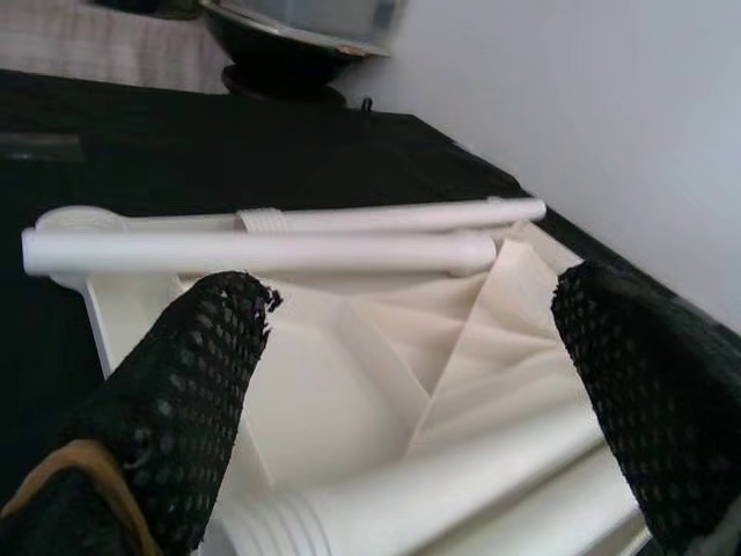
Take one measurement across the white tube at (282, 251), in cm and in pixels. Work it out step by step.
True size ≈ 34.8 cm
Opposite edges: (23, 251), (494, 251)
Size in the image = 494 − 23 = 471 px
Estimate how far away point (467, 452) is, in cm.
21.4
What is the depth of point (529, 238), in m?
0.52
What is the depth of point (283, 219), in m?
0.34
